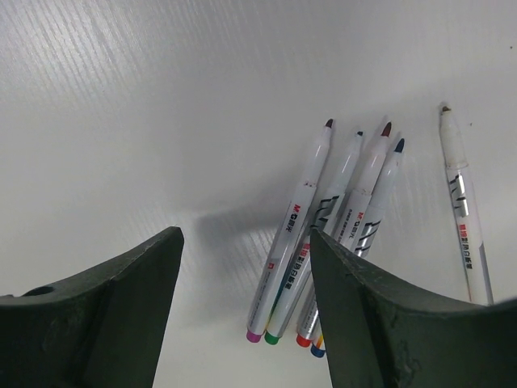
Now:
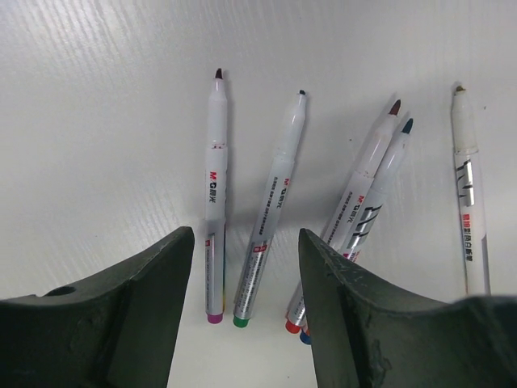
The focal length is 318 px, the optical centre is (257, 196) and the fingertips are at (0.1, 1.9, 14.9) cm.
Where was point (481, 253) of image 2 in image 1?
[479, 260]
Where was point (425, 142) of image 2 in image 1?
[417, 159]
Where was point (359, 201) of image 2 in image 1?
[358, 218]
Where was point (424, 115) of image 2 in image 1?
[414, 134]
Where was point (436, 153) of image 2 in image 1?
[429, 168]
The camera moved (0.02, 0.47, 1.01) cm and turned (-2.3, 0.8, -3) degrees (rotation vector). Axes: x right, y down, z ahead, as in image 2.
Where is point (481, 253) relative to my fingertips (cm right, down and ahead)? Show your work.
In image 1: (479, 260)
Lens distortion: small
Without the rotation = (479, 260) rotated by (2.3, -0.8, 3) degrees = (468, 257)
Parallax in x = 468 - 481 = -13 px
Pixels from centre = 468 - 257 = 211 px
Depth = (focal length * move right - pixels from centre * move ahead) / parallax = (318 * 0.02 - 211 * 1.01) / (-13) = (6.36 - 213.11) / (-13) = -206.75 / (-13) = 15.9 cm
Right of the camera ~ 11.4 cm
Down from the camera ~ 2.9 cm
From the fingertips = (right, down, depth) - fingertips = (11.4, 2.9, 15.9) - (0.1, 1.9, 14.9) = (11.3, 1.0, 1.0) cm
Would closing now pinch that exact spot? no
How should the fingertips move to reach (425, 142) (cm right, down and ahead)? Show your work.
In image 1: (417, 159)
Lens distortion: small
Without the rotation = (417, 159) rotated by (2.3, -0.8, 3) degrees = (414, 155)
Parallax in y = 155 - 142 = 13 px
Pixels from centre = 155 - 196 = -41 px
Depth = (focal length * move down - pixels from centre * move ahead) / parallax = (318 * 0.47 - (-41) * 1.01) / 13 = (149.46 - (-41.41)) / 13 = 190.87 / 13 = 14.7 cm
Right of the camera = (x - centre x) * depth / focal length = (425 - 257) * 14.7 / 318 = 7.8 cm
Down from the camera = (y - centre y) * depth / focal length = (142 - 196) * 14.7 / 318 = -2.5 cm
From the fingertips = (right, down, depth) - fingertips = (7.8, -2.5, 14.7) - (0.1, 1.9, 14.9) = (7.7, -4.4, -0.2) cm
Would closing now pinch that exact spot? no
